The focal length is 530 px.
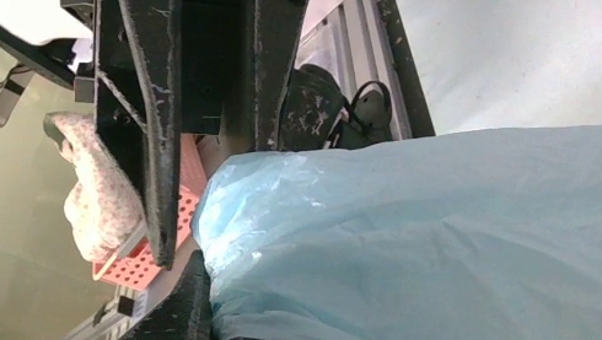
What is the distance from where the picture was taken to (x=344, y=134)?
19.40 inches

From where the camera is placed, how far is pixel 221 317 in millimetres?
92

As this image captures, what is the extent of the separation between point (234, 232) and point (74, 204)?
28.75 inches

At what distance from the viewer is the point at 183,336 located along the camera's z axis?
0.080 m

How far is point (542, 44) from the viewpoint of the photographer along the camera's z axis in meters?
0.464

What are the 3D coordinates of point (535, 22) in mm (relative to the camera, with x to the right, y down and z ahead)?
(192, -123, 481)

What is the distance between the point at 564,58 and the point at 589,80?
0.033m

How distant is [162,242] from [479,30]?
1.530 ft

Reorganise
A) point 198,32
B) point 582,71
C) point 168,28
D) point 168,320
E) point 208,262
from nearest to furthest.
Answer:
1. point 168,320
2. point 208,262
3. point 168,28
4. point 198,32
5. point 582,71

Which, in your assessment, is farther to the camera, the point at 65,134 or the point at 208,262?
the point at 65,134

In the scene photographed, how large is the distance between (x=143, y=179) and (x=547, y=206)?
5.31 inches

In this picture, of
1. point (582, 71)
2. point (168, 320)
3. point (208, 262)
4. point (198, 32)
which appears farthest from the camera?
point (582, 71)

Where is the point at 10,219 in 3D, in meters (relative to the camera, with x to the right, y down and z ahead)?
(-0.826, 0.138, 1.393)

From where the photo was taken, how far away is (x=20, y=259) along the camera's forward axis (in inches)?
58.68

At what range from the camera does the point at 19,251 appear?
1.472 meters

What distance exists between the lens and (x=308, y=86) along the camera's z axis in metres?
0.441

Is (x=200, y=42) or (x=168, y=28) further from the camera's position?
(x=200, y=42)

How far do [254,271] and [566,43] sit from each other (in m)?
0.410

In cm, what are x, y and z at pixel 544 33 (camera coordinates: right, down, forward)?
(19.4, -11.0, 46.6)

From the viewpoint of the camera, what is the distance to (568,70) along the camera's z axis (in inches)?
17.07

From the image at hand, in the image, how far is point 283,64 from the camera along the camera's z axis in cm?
15.6

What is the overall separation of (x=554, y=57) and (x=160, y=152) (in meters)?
0.397

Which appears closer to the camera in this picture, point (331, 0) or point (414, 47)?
point (414, 47)
